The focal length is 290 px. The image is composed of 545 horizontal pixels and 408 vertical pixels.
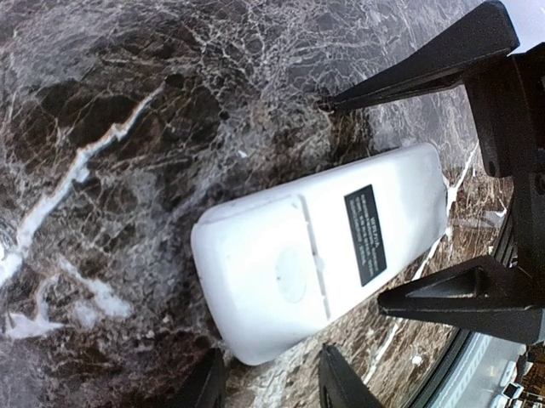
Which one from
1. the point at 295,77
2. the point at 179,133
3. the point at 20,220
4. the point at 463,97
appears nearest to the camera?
the point at 20,220

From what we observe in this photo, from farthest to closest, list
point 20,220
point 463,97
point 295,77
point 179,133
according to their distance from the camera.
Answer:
point 463,97
point 295,77
point 179,133
point 20,220

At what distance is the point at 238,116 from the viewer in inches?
3.91

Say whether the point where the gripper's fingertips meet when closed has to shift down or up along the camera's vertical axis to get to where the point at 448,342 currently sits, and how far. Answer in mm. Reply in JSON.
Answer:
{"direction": "down", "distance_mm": 62}

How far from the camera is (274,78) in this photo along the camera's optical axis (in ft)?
0.349

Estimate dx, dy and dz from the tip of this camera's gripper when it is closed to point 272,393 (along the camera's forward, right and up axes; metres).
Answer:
(0.015, 0.000, -0.027)

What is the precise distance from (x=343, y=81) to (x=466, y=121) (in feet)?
0.517

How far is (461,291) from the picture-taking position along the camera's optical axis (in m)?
0.126

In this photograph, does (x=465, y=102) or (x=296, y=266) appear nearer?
(x=296, y=266)

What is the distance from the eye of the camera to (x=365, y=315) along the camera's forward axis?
135mm

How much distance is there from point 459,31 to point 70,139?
0.437 feet

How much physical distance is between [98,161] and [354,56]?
125 millimetres

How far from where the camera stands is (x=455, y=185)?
0.186 meters

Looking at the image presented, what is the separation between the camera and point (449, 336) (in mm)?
194

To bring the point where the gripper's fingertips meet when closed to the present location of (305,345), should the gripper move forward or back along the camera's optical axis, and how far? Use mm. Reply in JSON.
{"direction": "forward", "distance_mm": 23}

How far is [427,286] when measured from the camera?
0.124 metres

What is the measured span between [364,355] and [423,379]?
9.9 cm

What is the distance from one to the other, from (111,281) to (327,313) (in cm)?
7.3

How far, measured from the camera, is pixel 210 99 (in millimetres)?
94

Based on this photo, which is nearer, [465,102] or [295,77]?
[295,77]

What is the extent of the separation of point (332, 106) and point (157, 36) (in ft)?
0.255

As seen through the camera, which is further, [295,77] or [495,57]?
[295,77]

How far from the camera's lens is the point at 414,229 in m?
0.123

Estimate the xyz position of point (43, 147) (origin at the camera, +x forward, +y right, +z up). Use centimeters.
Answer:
(6.7, -6.5, 1.7)

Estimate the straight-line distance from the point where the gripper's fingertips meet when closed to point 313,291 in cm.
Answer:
2.9

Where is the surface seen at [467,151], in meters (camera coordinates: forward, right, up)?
(0.201, 0.168, 0.045)

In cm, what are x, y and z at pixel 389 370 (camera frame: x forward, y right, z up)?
(15.0, 7.7, -10.2)
